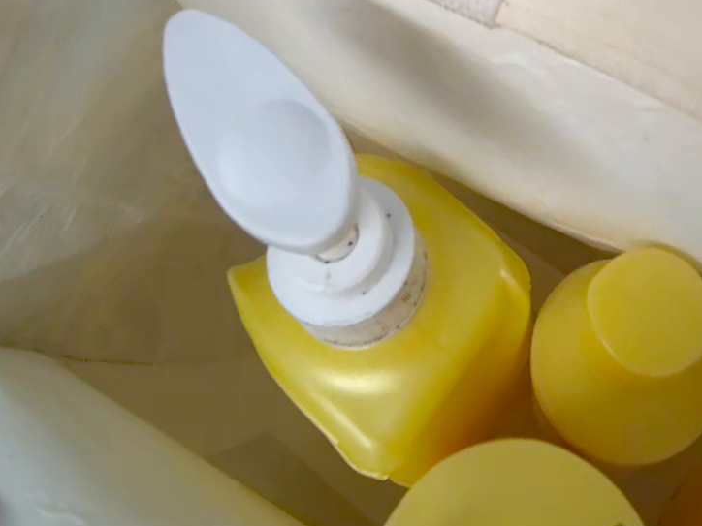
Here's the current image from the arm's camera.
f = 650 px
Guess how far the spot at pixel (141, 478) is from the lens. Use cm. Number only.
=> 18.0
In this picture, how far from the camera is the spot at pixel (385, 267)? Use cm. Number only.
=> 14.8
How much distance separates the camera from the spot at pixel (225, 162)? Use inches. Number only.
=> 4.6
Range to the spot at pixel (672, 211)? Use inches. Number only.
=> 5.9
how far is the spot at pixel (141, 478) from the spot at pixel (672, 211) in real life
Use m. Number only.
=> 0.144
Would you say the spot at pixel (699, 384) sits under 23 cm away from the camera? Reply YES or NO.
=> YES
